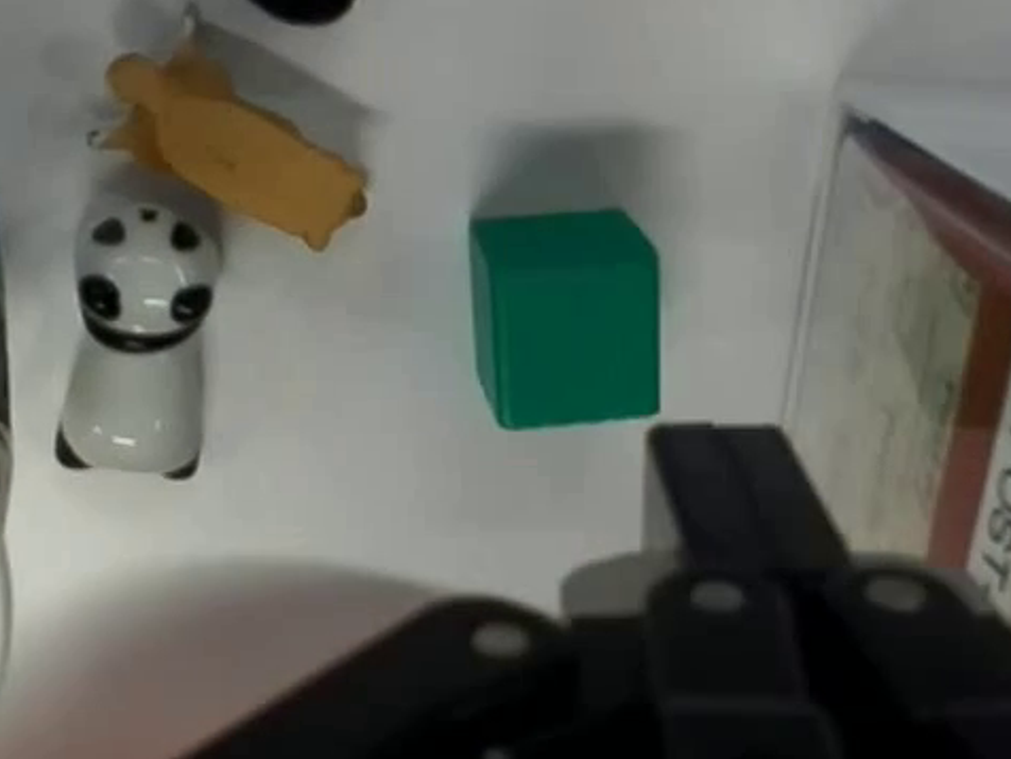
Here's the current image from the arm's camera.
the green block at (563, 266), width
~3.2 centimetres
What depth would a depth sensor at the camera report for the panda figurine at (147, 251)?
~26.6 centimetres
